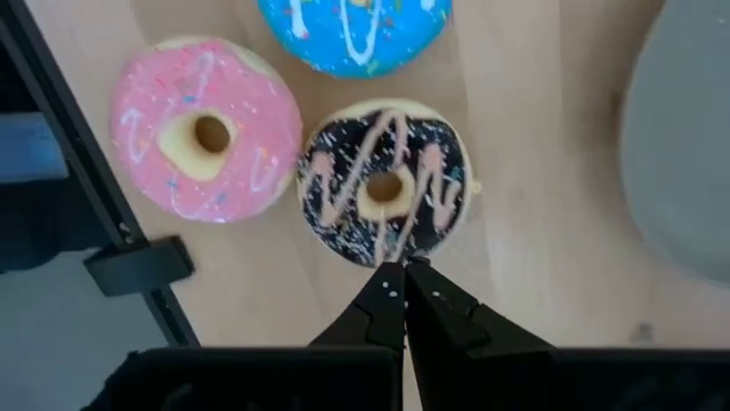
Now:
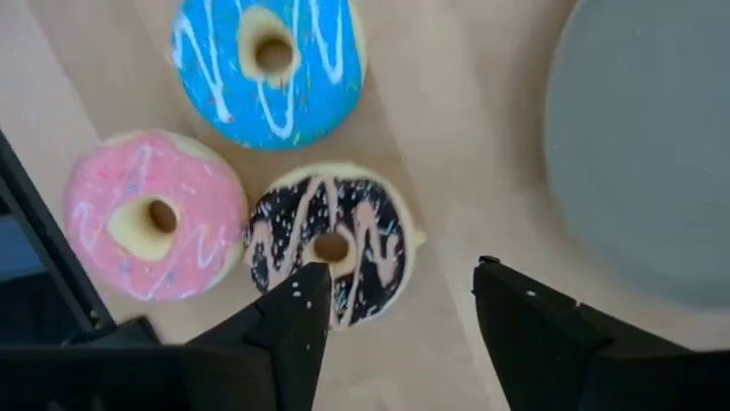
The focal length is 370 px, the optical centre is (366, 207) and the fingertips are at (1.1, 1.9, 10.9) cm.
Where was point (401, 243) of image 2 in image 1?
[462, 190]
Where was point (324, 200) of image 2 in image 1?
[393, 137]
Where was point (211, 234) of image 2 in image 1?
[267, 159]
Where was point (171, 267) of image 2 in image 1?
[223, 188]
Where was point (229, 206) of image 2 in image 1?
[288, 131]
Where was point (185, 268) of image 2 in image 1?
[236, 191]
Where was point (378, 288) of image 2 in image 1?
[430, 232]
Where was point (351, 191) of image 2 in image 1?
[422, 131]
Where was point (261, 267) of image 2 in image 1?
[315, 200]
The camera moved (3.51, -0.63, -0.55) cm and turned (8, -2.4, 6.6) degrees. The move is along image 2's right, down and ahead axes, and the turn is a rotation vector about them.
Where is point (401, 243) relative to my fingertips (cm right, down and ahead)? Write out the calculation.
In image 1: (462, 190)
Lens distortion: small
With the camera's turn undone = (462, 190) rotated by (-8, 2.4, -6.6) degrees = (479, 230)
Shift in x = 479 - 401 = 78 px
Pixels from centre = 479 - 366 = 113 px
Depth = (focal length · move right - pixels from centre · move ahead) / shift = (370 · 3.51 - 113 · (-0.55)) / 78 = (1298.7 - (-62.15)) / 78 = 1360.85 / 78 = 17.4 cm
Right of the camera = (x - centre x) · depth / focal length = (401 - 366) · 17.4 / 370 = 1.6 cm
Down from the camera = (y - centre y) · depth / focal length = (243 - 207) · 17.4 / 370 = 1.7 cm
Offset = (right, down, depth) - fingertips = (1.6, 1.7, 17.4) - (1.1, 1.9, 10.9) = (0.5, -0.2, 6.5) cm
Between the fingers? no
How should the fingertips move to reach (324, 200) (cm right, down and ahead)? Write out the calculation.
In image 1: (393, 137)
Lens distortion: small
With the camera's turn undone = (393, 137) rotated by (-8, 2.4, -6.6) degrees = (403, 186)
Shift in x = 403 - 324 = 79 px
Pixels from centre = 403 - 366 = 37 px
Depth = (focal length · move right - pixels from centre · move ahead) / shift = (370 · 3.51 - 37 · (-0.55)) / 79 = (1298.7 - (-20.35)) / 79 = 1319.05 / 79 = 16.7 cm
Right of the camera = (x - centre x) · depth / focal length = (324 - 366) · 16.7 / 370 = -1.9 cm
Down from the camera = (y - centre y) · depth / focal length = (200 - 207) · 16.7 / 370 = -0.3 cm
Offset = (right, down, depth) - fingertips = (-1.9, -0.3, 16.7) - (1.1, 1.9, 10.9) = (-3.0, -2.2, 5.8) cm
Between the fingers? no
